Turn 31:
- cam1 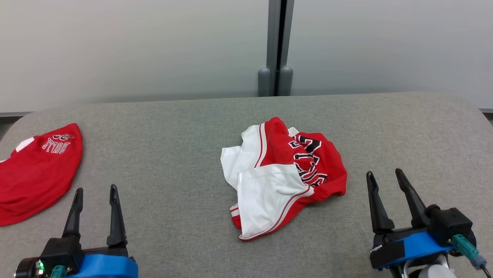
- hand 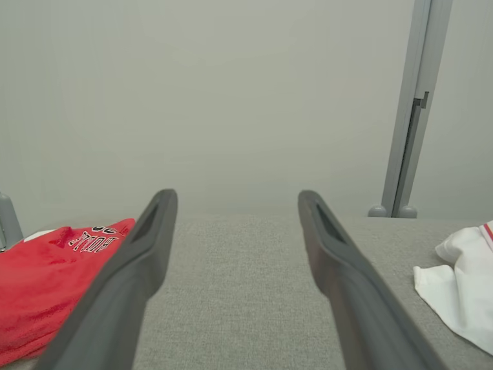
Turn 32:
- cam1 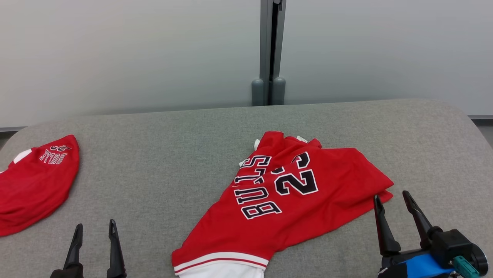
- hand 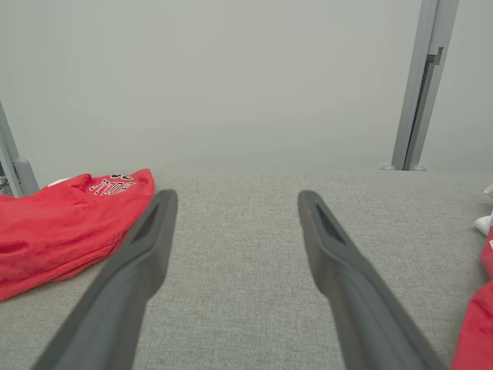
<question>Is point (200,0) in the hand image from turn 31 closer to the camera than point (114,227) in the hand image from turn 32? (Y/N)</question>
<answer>N</answer>
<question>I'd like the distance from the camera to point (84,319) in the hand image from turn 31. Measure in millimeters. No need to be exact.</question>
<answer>roughly 62 mm</answer>
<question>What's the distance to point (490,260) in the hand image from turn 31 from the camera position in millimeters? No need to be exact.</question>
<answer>roughly 297 mm</answer>
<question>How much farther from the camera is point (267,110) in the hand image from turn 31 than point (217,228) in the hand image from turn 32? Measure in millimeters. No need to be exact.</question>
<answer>347 mm</answer>
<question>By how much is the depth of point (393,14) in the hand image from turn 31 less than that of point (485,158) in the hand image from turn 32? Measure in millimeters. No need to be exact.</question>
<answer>123 mm</answer>
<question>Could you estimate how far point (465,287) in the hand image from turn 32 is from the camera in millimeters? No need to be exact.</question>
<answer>roughly 244 mm</answer>
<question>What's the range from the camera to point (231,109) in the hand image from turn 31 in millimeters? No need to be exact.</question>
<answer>roughly 683 mm</answer>
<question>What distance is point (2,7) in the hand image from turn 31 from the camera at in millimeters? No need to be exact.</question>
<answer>roughly 634 mm</answer>
